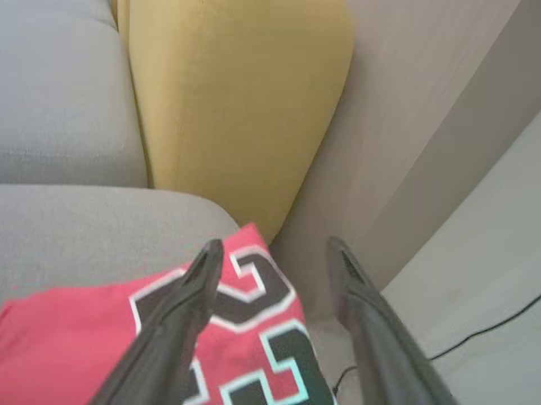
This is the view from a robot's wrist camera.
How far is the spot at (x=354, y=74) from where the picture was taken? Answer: 50.6 centimetres
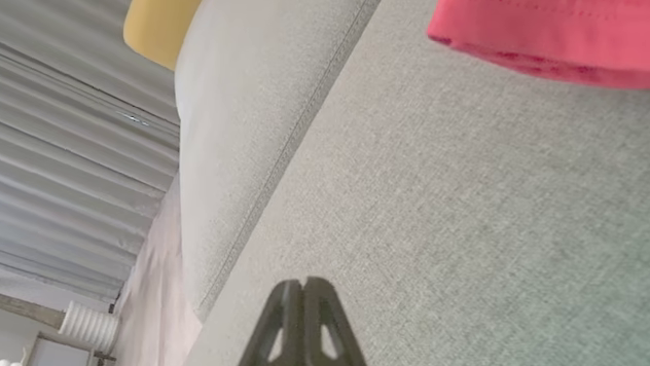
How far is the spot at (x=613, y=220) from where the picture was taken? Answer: 14.0 centimetres
